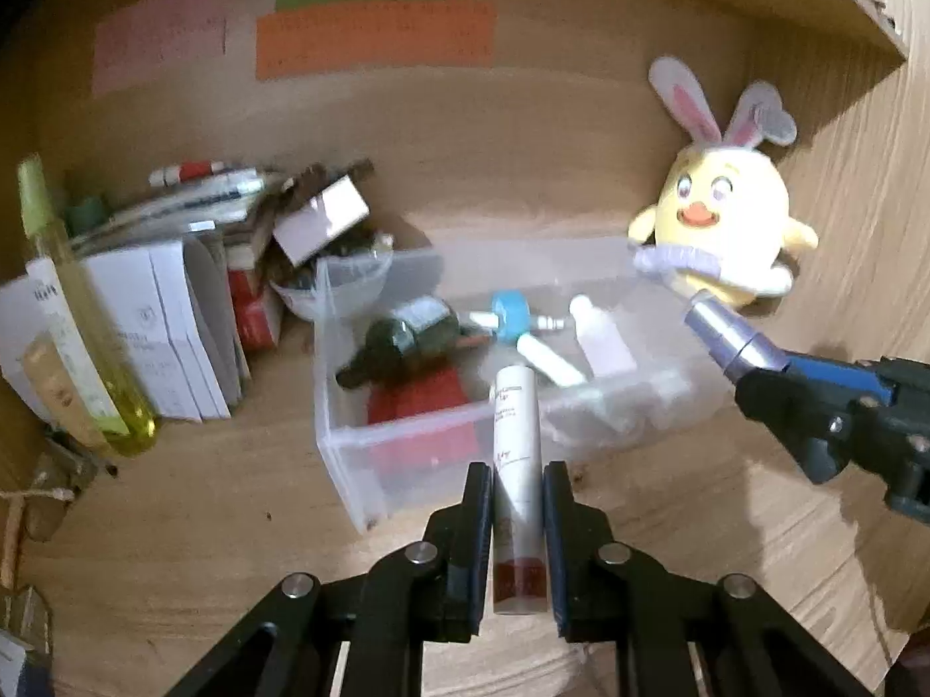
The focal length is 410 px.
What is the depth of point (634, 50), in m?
0.311
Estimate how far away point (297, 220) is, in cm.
25.5
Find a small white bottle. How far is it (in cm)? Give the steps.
Position in the image: (598, 337)
Opposite edges: (580, 345), (617, 327)
Span in pixels = sqrt((617 - 580)^2 + (345 - 327)^2) = 41 px
Real span ≈ 3.2 cm
Depth = focal length * real span / span in pixels = 410 * 3.2 / 41 = 32.0 cm
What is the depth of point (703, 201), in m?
0.344
